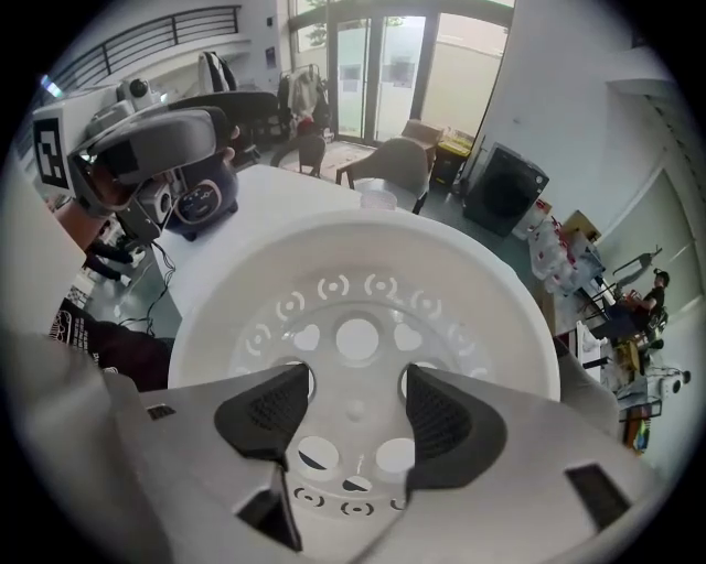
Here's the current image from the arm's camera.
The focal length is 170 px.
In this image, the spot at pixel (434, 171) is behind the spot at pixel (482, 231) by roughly 1.3 feet.
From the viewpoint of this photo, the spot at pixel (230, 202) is 1.3 feet away.
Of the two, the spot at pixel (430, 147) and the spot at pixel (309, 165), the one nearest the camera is the spot at pixel (309, 165).
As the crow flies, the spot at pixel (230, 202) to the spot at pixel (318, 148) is 4.0 feet.
